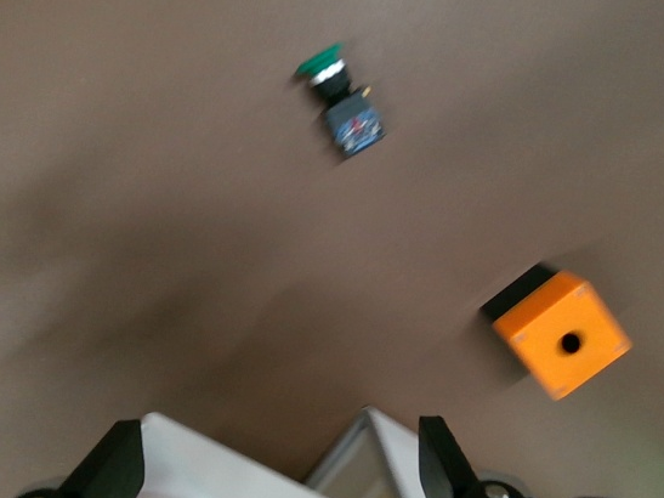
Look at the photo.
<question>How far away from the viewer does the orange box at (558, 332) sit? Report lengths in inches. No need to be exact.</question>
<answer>Approximately 15 inches</answer>
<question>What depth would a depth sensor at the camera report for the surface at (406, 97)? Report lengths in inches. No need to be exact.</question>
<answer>Approximately 15 inches</answer>
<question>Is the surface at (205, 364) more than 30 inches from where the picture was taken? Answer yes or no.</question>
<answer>No</answer>
